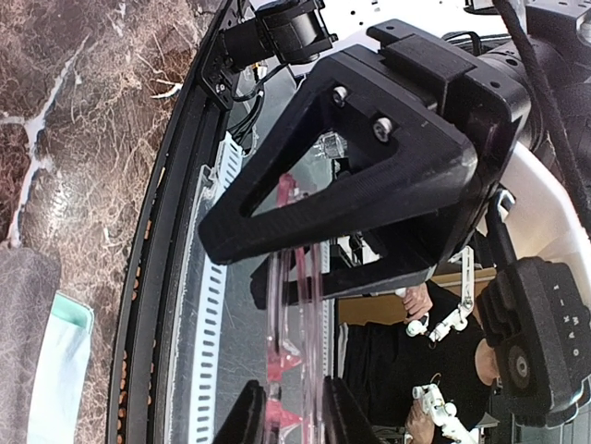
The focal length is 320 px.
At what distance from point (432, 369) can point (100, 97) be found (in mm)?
1000

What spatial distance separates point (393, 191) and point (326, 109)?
4.3cm

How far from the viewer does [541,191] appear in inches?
3.24

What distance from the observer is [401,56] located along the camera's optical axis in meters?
0.085

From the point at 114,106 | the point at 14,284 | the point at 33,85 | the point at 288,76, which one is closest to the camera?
the point at 14,284

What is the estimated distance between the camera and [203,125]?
34.4 centimetres

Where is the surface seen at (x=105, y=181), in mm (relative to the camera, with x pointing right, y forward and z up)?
(-138, 213, 31)

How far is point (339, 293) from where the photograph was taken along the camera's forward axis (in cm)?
12.7

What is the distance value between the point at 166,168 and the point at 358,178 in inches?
9.69

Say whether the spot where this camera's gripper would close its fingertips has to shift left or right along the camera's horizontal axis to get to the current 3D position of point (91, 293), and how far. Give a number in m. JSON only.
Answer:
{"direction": "left", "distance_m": 0.139}

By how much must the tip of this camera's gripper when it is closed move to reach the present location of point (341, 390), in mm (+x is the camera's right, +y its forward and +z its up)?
(13, -13, 7)

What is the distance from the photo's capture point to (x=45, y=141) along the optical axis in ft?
0.542

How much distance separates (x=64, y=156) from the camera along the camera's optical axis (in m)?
0.179

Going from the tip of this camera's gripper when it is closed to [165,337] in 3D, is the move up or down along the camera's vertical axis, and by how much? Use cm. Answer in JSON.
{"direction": "down", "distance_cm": 4.3}

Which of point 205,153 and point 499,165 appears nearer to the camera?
point 499,165

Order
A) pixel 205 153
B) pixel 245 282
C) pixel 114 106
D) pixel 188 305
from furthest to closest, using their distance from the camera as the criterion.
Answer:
pixel 245 282 → pixel 205 153 → pixel 188 305 → pixel 114 106

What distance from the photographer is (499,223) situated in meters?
0.099

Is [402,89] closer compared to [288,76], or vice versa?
[402,89]

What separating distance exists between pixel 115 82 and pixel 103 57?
0.084ft

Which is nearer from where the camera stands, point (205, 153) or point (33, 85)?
point (33, 85)

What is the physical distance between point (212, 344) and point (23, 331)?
0.234 meters

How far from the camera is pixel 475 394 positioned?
29.15 inches

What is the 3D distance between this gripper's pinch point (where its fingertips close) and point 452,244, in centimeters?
8.5

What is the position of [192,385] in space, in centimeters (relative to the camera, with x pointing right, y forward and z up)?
(-8.8, 25.8, -14.9)

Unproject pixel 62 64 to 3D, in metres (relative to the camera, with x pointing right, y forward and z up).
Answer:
(-0.169, 0.175, 0.119)

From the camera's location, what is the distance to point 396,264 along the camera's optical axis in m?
0.128

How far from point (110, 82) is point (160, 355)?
9.17 inches
